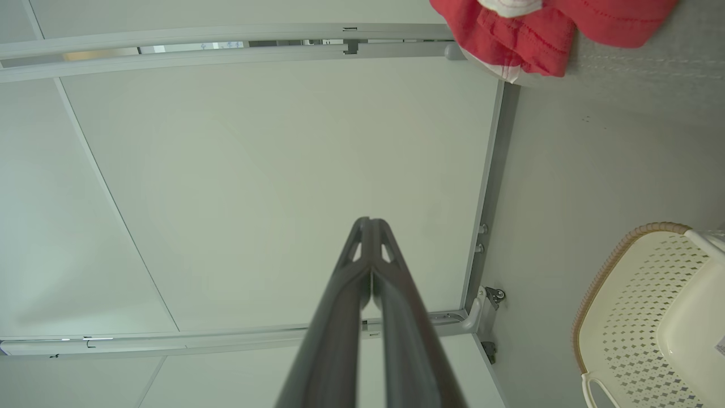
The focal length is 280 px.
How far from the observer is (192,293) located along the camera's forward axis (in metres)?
1.030

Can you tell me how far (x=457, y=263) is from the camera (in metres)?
1.048

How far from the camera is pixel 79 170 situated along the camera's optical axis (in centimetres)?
80.0

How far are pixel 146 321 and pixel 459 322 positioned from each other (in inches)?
48.51

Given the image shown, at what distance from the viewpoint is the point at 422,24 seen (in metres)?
0.693

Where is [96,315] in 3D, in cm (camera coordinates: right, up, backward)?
(-105.3, -44.9, -105.4)

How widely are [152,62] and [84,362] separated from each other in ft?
3.772

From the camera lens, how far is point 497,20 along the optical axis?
212 millimetres

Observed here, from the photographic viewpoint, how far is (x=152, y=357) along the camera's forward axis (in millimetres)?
1016

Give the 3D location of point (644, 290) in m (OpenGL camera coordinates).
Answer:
(0.418, -0.130, -0.393)

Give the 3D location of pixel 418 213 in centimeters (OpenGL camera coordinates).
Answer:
(19.4, -3.6, -94.2)

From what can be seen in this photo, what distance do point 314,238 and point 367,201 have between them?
0.228 m

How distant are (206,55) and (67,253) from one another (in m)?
0.861

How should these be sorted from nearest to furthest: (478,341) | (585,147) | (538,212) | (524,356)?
(585,147) < (538,212) < (524,356) < (478,341)

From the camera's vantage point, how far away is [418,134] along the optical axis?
820 mm

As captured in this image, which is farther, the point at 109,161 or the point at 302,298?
the point at 302,298

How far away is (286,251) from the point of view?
3.193ft

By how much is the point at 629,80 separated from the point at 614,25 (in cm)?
5.7

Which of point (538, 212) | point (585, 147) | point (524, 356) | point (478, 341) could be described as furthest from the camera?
point (478, 341)

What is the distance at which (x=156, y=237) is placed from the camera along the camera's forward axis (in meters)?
0.915

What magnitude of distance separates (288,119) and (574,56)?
69.4cm

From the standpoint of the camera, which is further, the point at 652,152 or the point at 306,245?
the point at 306,245
